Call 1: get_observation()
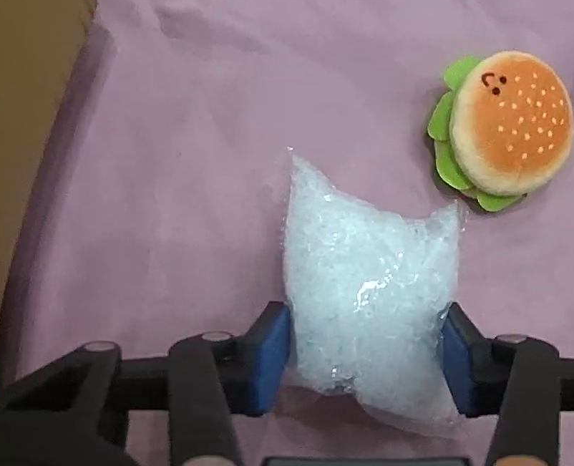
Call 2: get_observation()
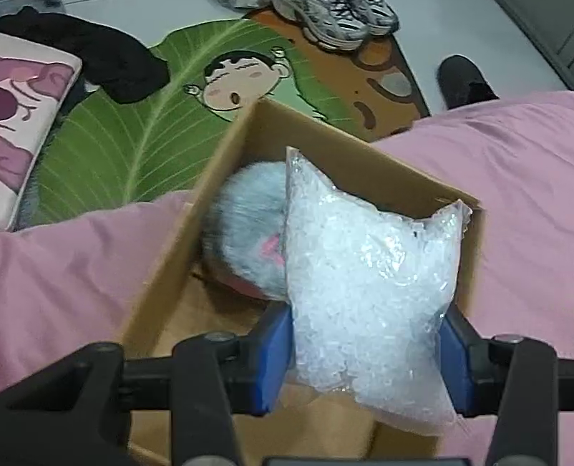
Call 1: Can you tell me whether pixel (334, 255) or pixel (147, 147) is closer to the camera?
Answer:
pixel (334, 255)
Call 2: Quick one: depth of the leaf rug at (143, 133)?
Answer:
approx. 36.5 in
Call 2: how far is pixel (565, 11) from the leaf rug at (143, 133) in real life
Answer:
approx. 44.9 in
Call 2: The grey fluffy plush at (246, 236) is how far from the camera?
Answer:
approx. 10.7 in
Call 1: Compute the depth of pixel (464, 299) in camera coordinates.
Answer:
approx. 6.9 in
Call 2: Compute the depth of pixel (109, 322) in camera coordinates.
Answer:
approx. 11.9 in
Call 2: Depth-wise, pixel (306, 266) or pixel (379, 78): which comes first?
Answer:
pixel (306, 266)
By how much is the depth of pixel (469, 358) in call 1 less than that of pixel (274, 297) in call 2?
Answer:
6.7 in
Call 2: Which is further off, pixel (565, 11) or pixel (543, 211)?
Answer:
pixel (565, 11)
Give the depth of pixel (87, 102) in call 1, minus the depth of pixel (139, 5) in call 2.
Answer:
-35.4 in
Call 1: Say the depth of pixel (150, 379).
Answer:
approx. 3.8 in
